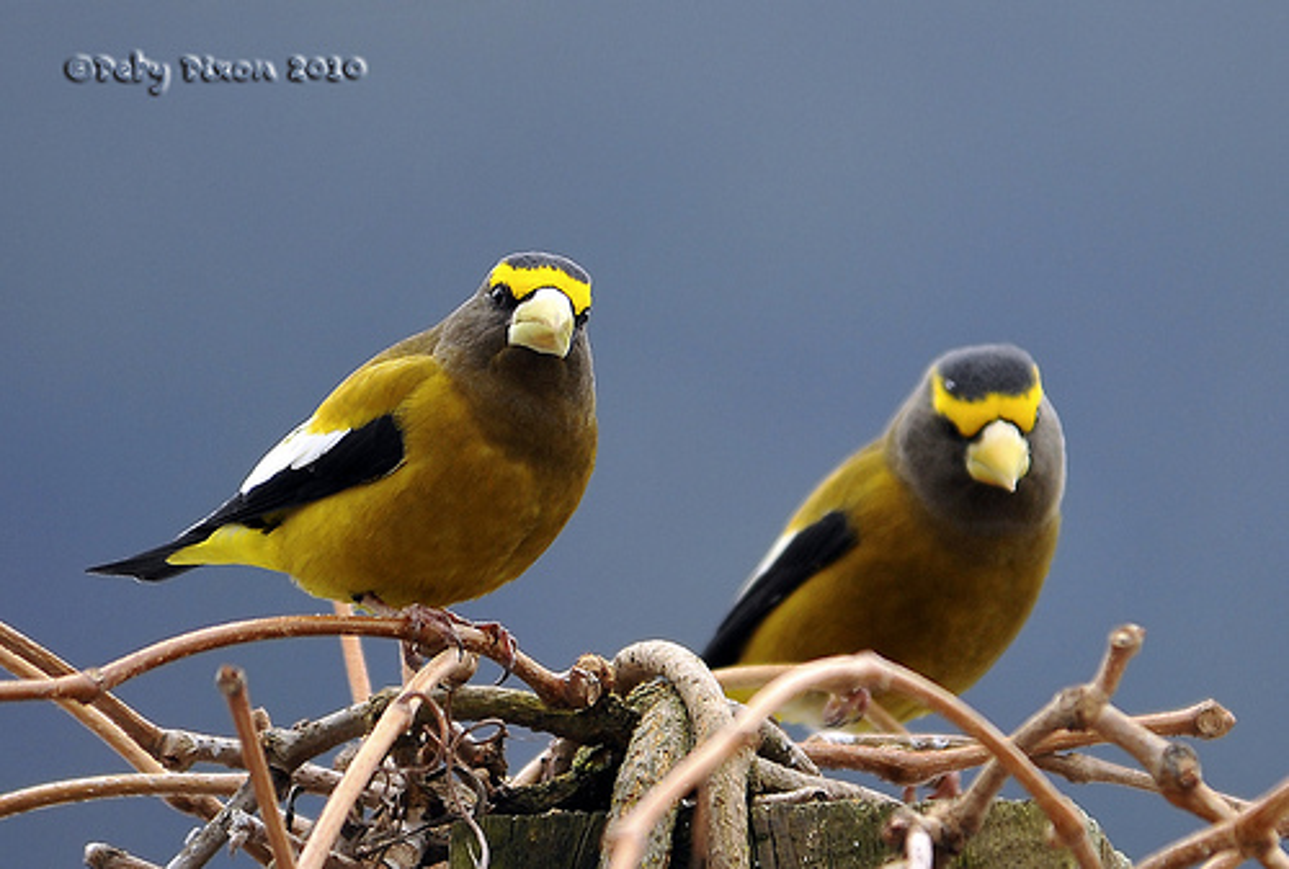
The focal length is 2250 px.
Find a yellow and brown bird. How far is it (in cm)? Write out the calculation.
Location: (426, 460)
Opposite edges: (112, 573), (586, 346)
Size in the image = sqrt((586 - 112)^2 + (573 - 346)^2) = 526 px
Physical size ≈ 13.5 cm
Depth = focal length * physical size / size in the image = 2250 * 13.5 / 526 = 57.7 cm
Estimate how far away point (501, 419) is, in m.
0.577
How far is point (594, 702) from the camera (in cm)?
41.9
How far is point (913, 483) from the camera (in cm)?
65.8
